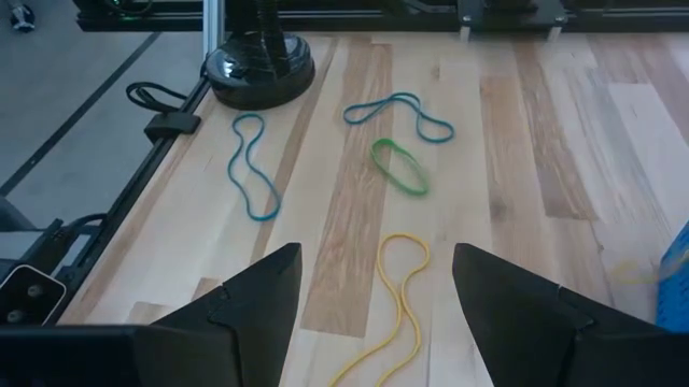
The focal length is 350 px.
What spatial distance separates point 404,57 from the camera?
43.4 centimetres

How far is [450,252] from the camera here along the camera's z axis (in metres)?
0.269

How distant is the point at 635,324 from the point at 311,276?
0.733ft

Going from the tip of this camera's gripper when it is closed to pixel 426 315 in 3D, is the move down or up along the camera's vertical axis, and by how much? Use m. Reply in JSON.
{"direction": "down", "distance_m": 0.065}

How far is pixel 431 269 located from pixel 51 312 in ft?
0.927

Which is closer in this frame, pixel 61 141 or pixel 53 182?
pixel 53 182

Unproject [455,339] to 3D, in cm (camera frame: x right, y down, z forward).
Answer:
(7.3, 9.5, 23.1)

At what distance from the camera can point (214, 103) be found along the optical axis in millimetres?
411

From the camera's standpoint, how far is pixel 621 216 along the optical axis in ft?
0.902

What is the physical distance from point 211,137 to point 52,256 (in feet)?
0.575

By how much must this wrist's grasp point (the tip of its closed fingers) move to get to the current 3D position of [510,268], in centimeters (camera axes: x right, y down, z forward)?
(3.0, -0.1, -2.3)

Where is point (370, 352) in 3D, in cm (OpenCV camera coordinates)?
(1.7, 10.3, 23.0)

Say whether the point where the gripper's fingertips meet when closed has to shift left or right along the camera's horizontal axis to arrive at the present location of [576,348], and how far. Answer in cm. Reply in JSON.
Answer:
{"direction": "right", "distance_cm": 2.8}

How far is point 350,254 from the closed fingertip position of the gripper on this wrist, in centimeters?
16.9

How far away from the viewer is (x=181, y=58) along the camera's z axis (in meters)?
2.102

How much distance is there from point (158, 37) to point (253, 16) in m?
2.270

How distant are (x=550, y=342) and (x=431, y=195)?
0.799ft

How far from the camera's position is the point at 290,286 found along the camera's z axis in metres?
0.091

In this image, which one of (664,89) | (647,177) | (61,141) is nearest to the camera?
(647,177)

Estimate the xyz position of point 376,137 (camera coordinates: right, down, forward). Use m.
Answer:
(0.031, -0.059, 0.353)

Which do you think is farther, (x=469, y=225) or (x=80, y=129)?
(x=80, y=129)

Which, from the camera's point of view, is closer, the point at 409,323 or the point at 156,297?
the point at 409,323

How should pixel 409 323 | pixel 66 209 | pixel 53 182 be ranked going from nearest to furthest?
pixel 409 323 → pixel 66 209 → pixel 53 182

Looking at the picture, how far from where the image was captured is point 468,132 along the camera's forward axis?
34.5 cm

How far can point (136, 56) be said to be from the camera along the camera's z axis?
2148 millimetres

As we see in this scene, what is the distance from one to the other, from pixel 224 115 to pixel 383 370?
31.1 cm

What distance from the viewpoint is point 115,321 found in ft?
0.846
